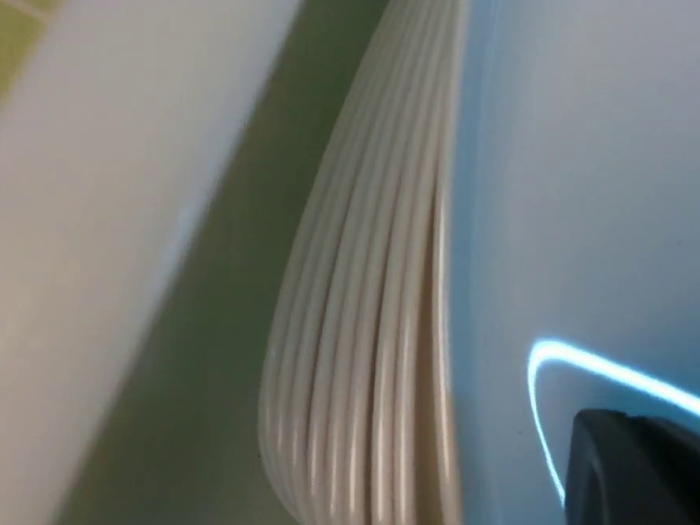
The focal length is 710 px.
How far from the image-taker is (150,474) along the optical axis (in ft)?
0.583

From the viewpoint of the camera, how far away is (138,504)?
0.580 feet

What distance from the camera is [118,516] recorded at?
0.175 m

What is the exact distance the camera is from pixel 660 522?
0.084 m

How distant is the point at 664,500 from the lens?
0.289 feet

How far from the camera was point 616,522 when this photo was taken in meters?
0.085
